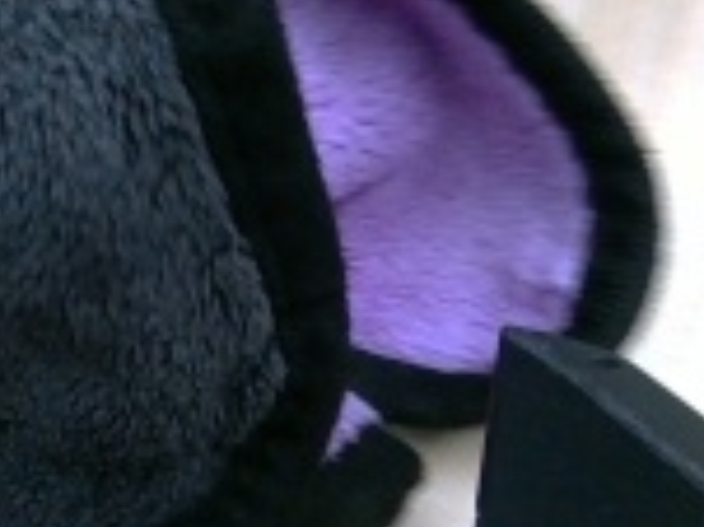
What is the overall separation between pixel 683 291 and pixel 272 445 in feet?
0.258

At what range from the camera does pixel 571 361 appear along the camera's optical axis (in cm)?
8.7

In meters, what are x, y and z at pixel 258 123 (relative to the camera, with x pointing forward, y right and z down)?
(0.105, -0.010, -0.014)

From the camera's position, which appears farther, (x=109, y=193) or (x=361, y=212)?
(x=361, y=212)

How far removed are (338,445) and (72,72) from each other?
0.064 metres

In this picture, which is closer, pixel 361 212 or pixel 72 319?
pixel 72 319

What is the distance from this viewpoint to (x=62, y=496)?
0.100m

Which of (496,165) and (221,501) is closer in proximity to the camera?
(221,501)

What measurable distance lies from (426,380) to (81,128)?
2.56 inches

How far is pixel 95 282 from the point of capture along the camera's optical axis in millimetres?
101

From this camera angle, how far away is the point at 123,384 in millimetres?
106

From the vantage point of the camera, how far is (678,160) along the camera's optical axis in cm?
17.9

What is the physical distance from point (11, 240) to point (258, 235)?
2.6 centimetres

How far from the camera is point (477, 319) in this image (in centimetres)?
14.7

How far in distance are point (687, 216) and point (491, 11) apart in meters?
0.055

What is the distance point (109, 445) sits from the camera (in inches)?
4.24

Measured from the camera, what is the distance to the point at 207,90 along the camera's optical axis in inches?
4.02

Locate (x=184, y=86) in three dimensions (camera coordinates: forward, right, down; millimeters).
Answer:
(101, -17, -18)

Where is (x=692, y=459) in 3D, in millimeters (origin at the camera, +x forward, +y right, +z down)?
(75, 23, 14)

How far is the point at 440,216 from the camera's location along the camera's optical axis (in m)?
0.154

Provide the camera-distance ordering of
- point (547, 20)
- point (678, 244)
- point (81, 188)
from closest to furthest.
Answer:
1. point (81, 188)
2. point (547, 20)
3. point (678, 244)

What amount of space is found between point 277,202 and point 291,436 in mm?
25

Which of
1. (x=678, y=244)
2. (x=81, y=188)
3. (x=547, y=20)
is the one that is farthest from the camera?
(x=678, y=244)
